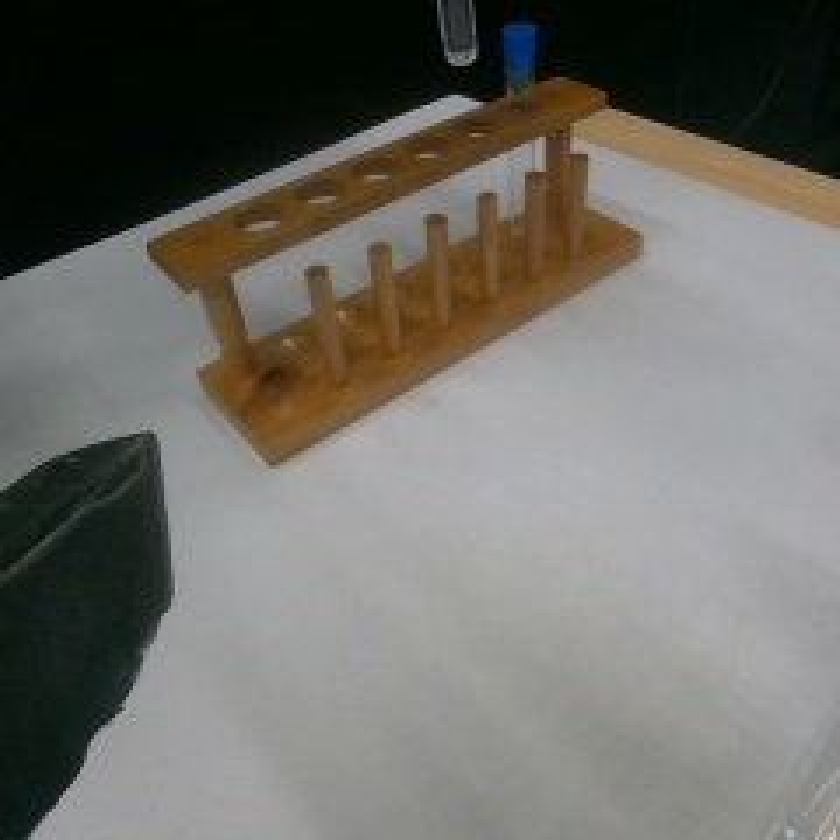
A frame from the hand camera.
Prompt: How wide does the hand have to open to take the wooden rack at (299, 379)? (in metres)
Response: 0.103 metres

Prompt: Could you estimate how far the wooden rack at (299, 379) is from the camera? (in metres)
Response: 0.347 metres

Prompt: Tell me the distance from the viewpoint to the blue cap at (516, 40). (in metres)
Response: 0.359 metres

